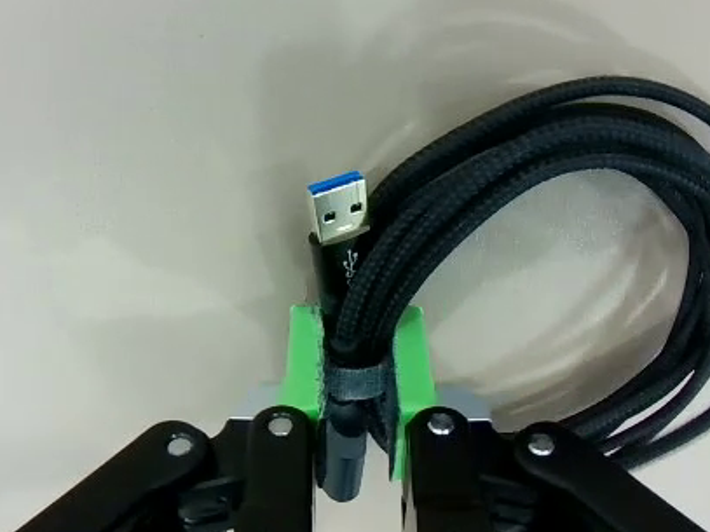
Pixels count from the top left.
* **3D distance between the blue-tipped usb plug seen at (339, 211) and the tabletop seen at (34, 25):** 81 mm
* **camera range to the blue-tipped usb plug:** 128 mm
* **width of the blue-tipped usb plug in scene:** 11 mm
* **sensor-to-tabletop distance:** 128 mm
